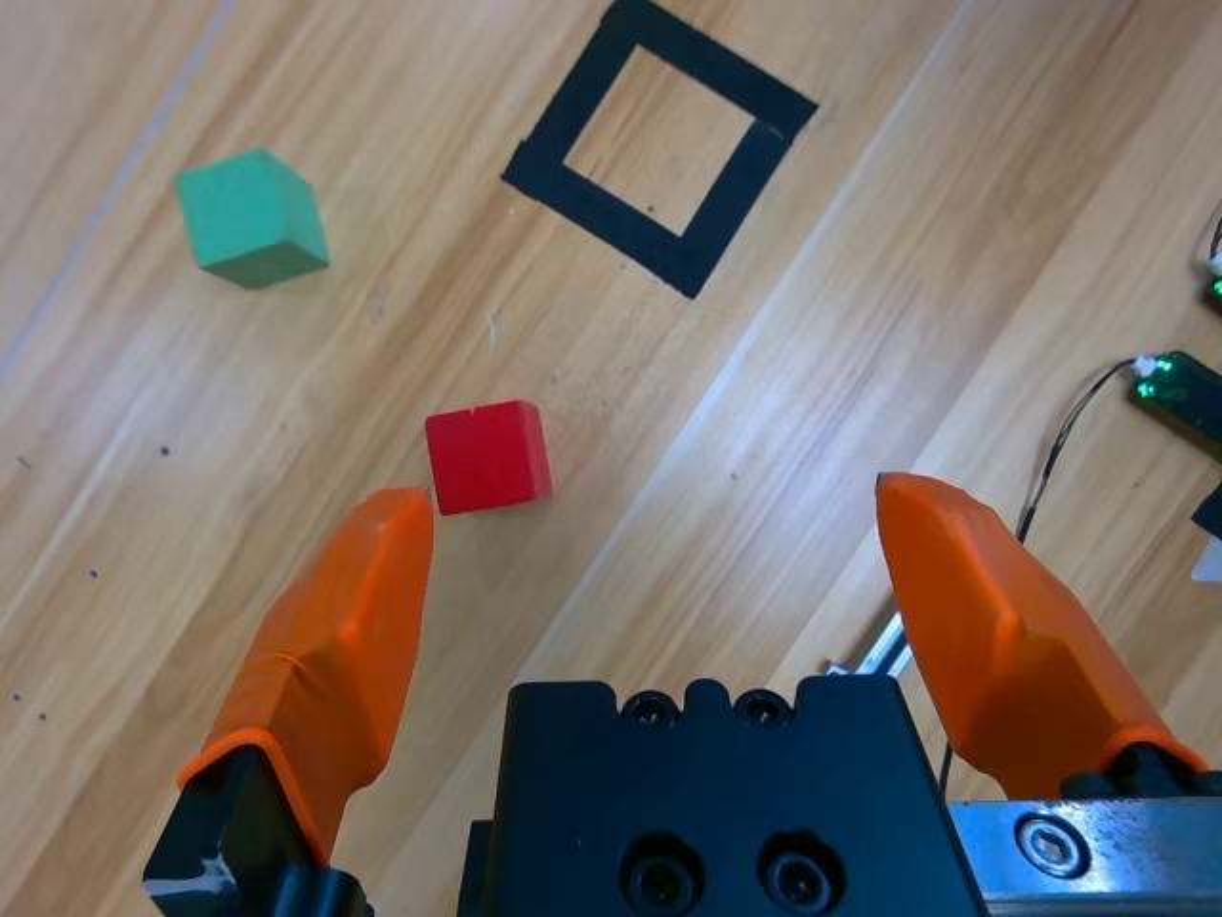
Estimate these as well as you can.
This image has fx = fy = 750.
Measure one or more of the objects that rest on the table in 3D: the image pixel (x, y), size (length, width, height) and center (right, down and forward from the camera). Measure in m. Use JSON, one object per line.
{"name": "green cube", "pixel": [251, 222], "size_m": [0.045, 0.043, 0.041], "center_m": [-0.150, -0.100, 0.323]}

